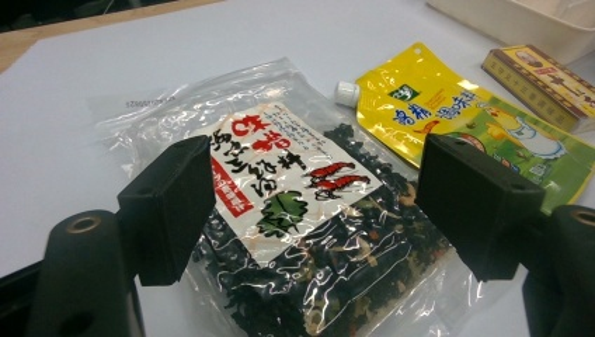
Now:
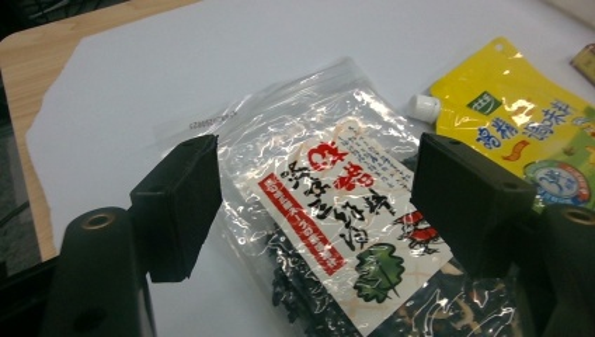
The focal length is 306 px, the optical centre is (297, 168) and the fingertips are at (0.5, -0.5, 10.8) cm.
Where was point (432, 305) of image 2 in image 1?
[330, 239]
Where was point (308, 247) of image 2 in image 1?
[219, 196]
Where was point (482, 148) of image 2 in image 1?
[397, 124]
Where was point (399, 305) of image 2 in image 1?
[297, 239]
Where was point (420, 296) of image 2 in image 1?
[319, 232]
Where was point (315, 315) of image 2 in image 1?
[217, 251]
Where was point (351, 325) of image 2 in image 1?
[250, 256]
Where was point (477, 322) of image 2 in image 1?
[374, 256]
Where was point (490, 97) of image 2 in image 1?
[409, 88]
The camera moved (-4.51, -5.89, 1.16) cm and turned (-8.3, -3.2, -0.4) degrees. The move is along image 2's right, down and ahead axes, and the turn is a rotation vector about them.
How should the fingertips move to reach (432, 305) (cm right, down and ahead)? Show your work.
Match in image 1: (330, 239)
Lens distortion: small
Without the rotation = (330, 239) rotated by (8.3, 3.2, 0.4) degrees = (346, 194)
Parallax in y = 194 - 305 = -111 px
Pixels from centre = 194 - 168 = 26 px
Depth = (focal length × move down - pixels from centre × move ahead) / parallax = (306 × (-5.89) - 26 × 1.16) / (-111) = (-1802.34 - 30.16) / (-111) = -1832.5 / (-111) = 16.5 cm
Right of the camera = (x - centre x) × depth / focal length = (432 - 297) × 16.5 / 306 = 7.3 cm
Down from the camera = (y - centre y) × depth / focal length = (305 - 168) × 16.5 / 306 = 7.4 cm
From the fingertips = (right, down, depth) - fingertips = (7.3, 7.4, 16.5) - (0.5, -0.5, 10.8) = (6.8, 7.9, 5.7) cm
Between the fingers? no
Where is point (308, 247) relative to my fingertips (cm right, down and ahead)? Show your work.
Match in image 1: (219, 196)
Lens distortion: small
Without the rotation = (219, 196) rotated by (8.3, 3.2, 0.4) degrees = (237, 151)
Parallax in y = 151 - 247 = -96 px
Pixels from centre = 151 - 168 = -17 px
Depth = (focal length × move down - pixels from centre × move ahead) / parallax = (306 × (-5.89) - (-17) × 1.16) / (-96) = (-1802.34 - (-19.72)) / (-96) = -1782.62 / (-96) = 18.6 cm
Right of the camera = (x - centre x) × depth / focal length = (308 - 297) × 18.6 / 306 = 0.7 cm
Down from the camera = (y - centre y) × depth / focal length = (247 - 168) × 18.6 / 306 = 4.8 cm
From the fingertips = (right, down, depth) - fingertips = (0.7, 4.8, 18.6) - (0.5, -0.5, 10.8) = (0.2, 5.3, 7.8) cm
Between the fingers? no
